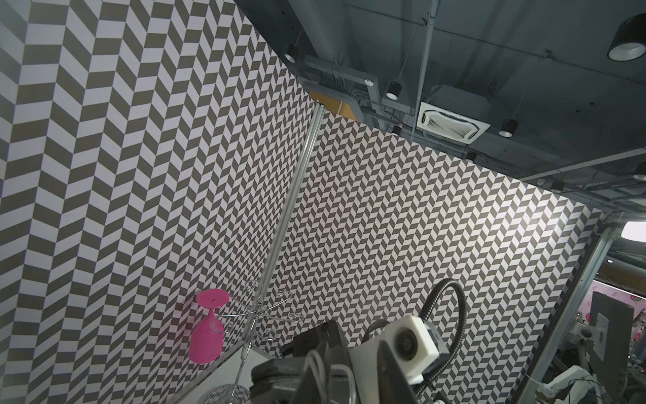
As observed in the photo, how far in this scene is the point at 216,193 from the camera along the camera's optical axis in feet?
1.873

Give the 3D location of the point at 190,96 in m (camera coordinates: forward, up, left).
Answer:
(0.429, 0.205, 0.279)

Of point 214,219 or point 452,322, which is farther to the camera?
point 452,322

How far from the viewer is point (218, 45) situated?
439 millimetres

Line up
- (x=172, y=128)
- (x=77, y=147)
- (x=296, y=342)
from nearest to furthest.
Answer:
(x=296, y=342), (x=77, y=147), (x=172, y=128)

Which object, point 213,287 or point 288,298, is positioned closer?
point 213,287

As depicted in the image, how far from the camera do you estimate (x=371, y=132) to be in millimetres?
816

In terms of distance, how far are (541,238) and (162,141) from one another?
1.014m

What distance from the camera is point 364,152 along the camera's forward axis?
2.697 ft

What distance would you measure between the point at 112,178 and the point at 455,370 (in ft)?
3.391

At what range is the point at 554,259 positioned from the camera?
693mm

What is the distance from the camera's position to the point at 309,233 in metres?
0.881

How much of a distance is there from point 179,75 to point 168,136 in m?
0.103

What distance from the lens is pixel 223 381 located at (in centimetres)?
76.5

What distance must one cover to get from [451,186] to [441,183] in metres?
0.032

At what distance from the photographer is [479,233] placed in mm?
739

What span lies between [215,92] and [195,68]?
5.7 cm

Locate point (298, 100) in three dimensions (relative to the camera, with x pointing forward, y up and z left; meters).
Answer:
(0.750, 0.346, 0.126)

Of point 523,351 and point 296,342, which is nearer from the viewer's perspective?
point 296,342

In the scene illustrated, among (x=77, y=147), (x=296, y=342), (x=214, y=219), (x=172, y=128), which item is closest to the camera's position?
(x=296, y=342)

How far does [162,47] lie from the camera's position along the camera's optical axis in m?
0.359

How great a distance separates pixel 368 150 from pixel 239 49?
1.585 ft

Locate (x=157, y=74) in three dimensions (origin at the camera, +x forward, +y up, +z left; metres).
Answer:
(0.368, 0.209, 0.292)
